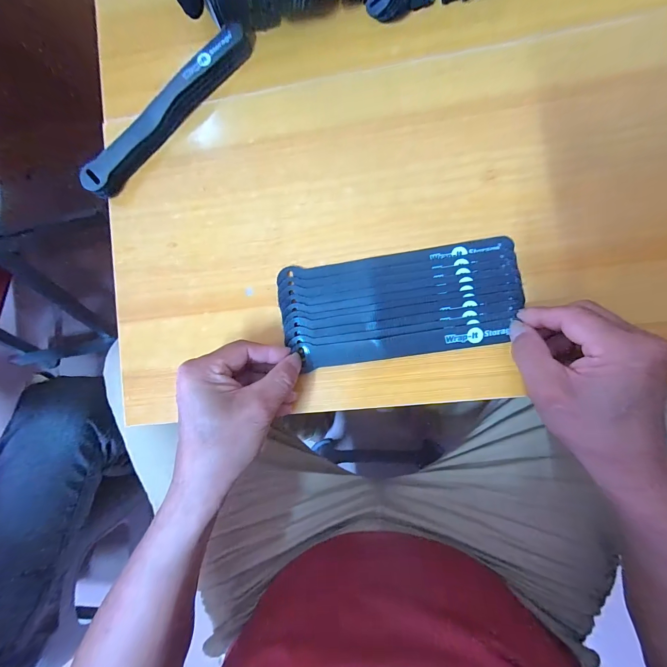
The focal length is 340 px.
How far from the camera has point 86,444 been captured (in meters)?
0.456

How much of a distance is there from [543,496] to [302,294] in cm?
32.0

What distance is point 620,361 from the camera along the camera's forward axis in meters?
0.198

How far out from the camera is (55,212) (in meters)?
1.014

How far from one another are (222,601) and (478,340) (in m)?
0.387

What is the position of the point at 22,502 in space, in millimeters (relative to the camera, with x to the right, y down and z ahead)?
(-411, 223, 445)

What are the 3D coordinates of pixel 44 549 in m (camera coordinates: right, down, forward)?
(-0.397, 0.297, 0.463)

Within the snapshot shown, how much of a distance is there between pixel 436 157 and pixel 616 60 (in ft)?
0.547

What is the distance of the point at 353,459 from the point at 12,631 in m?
0.583

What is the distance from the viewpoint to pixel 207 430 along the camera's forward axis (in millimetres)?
233

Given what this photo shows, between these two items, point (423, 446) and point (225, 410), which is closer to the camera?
point (225, 410)

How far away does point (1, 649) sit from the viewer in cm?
44.1

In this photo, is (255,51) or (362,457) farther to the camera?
(362,457)

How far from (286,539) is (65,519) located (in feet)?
1.123

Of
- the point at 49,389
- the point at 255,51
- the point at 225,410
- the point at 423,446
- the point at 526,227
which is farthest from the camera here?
the point at 423,446

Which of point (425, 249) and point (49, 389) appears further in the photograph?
point (49, 389)

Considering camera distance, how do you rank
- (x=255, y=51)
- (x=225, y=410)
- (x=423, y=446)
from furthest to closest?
(x=423, y=446) → (x=255, y=51) → (x=225, y=410)

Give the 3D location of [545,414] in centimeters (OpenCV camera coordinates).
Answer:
(14.7, 5.6, 23.4)

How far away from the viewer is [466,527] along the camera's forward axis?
364 millimetres

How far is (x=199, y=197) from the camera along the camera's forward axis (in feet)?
1.048

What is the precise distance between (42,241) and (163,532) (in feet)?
3.533

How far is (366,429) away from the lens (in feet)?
2.597

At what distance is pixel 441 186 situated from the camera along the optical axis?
0.289 meters
